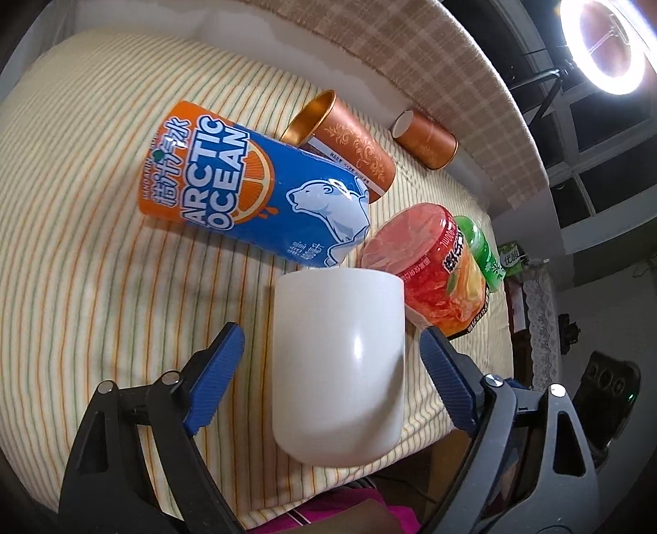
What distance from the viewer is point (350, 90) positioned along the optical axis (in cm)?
28.2

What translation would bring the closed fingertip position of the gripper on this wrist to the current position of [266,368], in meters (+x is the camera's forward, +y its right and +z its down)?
(0.012, -0.039, 0.032)

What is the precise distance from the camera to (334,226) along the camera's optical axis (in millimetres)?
129

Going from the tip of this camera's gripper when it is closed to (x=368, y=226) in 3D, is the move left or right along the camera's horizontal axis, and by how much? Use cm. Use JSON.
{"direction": "right", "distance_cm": 2.3}

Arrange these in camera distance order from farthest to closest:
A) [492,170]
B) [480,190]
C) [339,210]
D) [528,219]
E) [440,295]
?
[528,219]
[480,190]
[492,170]
[440,295]
[339,210]

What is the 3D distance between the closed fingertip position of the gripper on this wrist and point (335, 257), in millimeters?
40

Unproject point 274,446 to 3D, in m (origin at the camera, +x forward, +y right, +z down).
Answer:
(0.125, -0.035, 0.117)

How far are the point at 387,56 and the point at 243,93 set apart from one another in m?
0.178

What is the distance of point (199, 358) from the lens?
8.0 centimetres

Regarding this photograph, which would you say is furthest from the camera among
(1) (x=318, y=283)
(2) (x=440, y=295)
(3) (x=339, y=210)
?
(2) (x=440, y=295)

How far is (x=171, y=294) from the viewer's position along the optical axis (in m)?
0.121

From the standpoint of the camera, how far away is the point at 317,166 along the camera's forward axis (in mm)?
126

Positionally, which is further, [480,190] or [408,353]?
[480,190]

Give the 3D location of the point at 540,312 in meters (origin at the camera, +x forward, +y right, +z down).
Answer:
(0.879, 1.010, 0.250)

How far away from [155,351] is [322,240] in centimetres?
11.1

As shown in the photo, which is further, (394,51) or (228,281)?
(394,51)

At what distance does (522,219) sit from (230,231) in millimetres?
787

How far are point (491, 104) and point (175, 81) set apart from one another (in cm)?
40.3

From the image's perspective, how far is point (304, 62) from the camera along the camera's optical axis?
0.240m

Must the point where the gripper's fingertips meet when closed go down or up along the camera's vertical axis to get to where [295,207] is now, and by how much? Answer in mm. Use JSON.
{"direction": "up", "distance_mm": 60}

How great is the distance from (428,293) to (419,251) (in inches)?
1.18

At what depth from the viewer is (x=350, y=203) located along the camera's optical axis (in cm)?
13.2

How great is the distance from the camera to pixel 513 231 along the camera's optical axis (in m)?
0.670

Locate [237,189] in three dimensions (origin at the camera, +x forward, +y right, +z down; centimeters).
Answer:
(10.6, -4.2, -3.2)

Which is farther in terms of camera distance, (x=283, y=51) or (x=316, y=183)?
(x=283, y=51)

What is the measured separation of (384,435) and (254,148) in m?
0.146

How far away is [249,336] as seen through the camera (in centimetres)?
14.3
